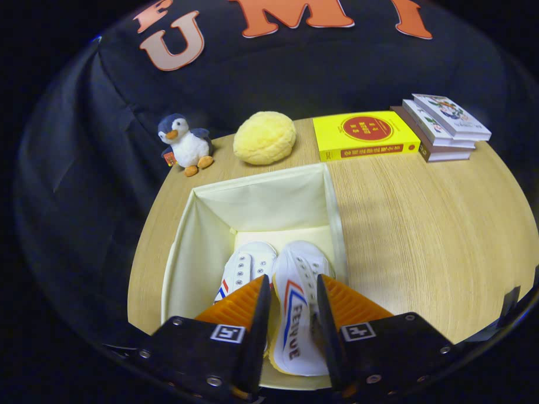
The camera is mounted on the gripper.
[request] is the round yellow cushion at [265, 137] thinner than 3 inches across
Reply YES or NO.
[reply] NO
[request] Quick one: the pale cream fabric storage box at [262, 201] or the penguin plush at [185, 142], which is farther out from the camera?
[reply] The penguin plush
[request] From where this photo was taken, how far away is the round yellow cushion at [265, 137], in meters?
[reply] Roughly 0.408 meters
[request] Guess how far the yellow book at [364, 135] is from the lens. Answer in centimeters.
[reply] Roughly 42.4 centimeters
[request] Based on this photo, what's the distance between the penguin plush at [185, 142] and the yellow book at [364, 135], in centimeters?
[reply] Roughly 48.3 centimeters
